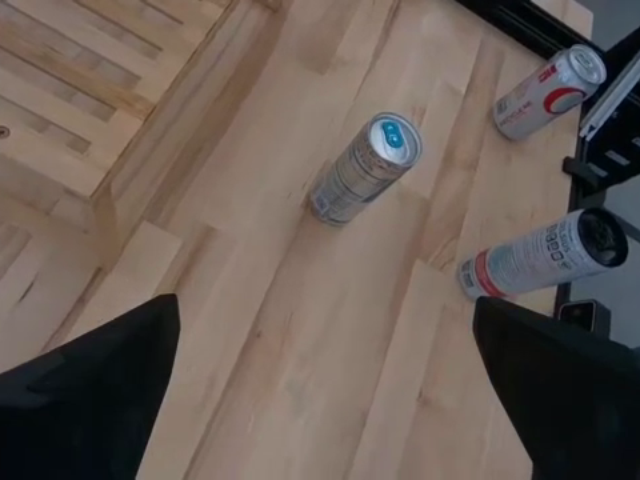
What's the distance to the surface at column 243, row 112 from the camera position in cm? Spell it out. Forty-seven centimetres.
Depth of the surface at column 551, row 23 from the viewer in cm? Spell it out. Seventy-one centimetres.
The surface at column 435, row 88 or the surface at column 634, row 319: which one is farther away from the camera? The surface at column 634, row 319.
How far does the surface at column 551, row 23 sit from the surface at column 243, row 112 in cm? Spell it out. Fifty-five centimetres.
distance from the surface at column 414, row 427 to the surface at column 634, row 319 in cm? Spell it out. One hundred ninety-two centimetres.
